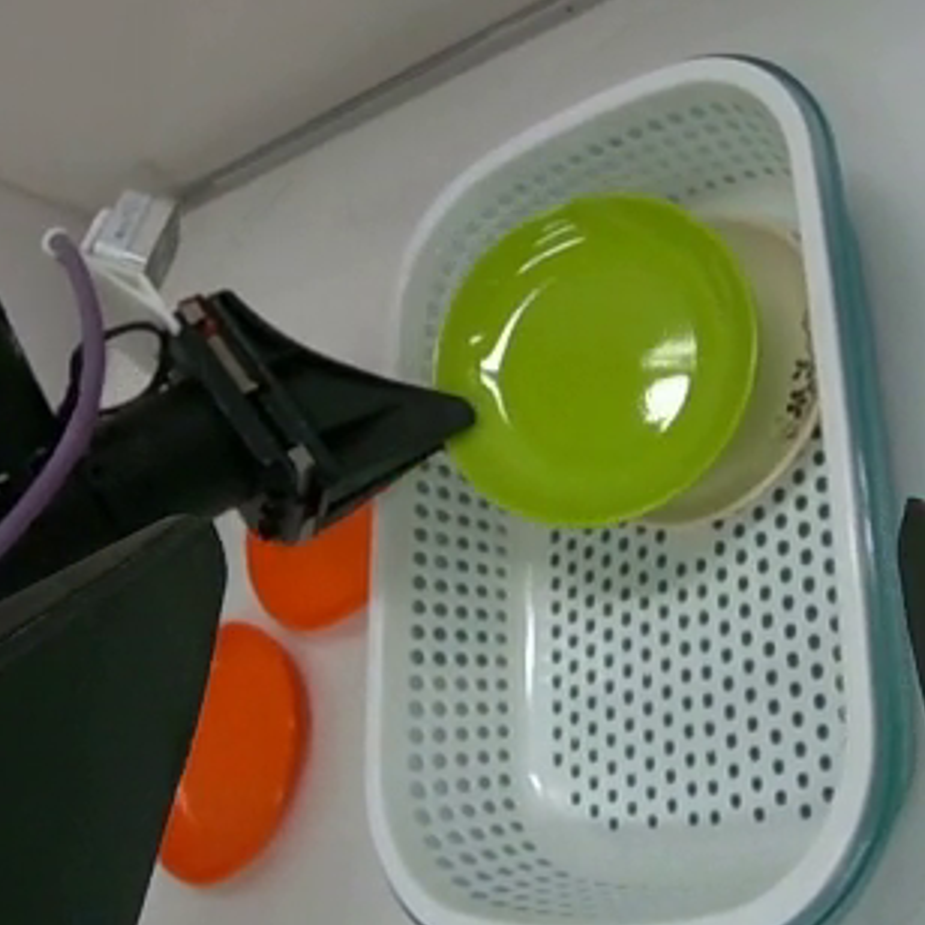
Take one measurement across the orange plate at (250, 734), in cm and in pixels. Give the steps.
Actual span ≈ 13.8 cm
Opposite edges: (211, 882), (275, 644)
Span in pixels = √((275 - 211)² + (882 - 644)²) = 246 px
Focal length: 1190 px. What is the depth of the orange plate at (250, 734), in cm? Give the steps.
Depth = focal length · actual span / span in pixels = 1190 · 13.8 / 246 = 66.8 cm
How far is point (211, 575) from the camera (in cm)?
14.6
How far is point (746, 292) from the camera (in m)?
0.496
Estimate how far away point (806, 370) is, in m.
0.516
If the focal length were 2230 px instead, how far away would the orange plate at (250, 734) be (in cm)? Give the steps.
Depth = focal length · actual span / span in pixels = 2230 · 13.8 / 246 = 125.1 cm
